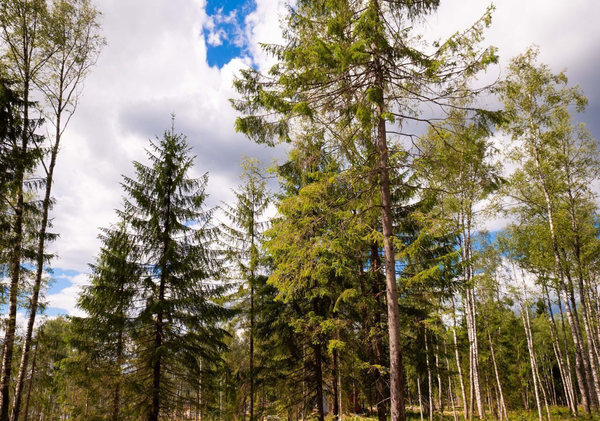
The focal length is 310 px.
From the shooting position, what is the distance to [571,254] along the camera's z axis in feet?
50.9

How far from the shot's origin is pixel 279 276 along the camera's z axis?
23.5 feet

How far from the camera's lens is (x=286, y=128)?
24.9ft

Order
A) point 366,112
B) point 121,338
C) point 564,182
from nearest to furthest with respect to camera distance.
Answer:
1. point 366,112
2. point 121,338
3. point 564,182

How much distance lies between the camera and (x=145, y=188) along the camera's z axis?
1130cm

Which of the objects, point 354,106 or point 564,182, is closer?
point 354,106

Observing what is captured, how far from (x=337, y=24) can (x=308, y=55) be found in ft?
2.68

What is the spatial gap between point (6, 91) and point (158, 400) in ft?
35.1

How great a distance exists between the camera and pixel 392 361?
6.06m

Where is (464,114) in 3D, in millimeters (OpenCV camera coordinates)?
(4413, -2594, 8359)

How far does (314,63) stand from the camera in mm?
6887

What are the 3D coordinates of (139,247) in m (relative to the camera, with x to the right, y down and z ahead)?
(-5.49, 1.29, 10.67)

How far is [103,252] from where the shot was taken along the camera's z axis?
1059 cm

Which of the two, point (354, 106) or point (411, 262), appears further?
point (411, 262)

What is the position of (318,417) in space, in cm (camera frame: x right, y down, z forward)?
(64, 702, 1056)

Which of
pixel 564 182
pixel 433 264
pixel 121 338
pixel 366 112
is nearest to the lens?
pixel 366 112

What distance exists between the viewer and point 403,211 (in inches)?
402

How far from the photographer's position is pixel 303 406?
37.1ft

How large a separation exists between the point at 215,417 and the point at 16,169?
10025mm

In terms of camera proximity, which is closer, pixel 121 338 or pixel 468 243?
pixel 121 338

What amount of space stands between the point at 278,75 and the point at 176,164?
6043mm

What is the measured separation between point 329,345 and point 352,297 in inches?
59.0

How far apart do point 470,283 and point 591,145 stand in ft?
34.9
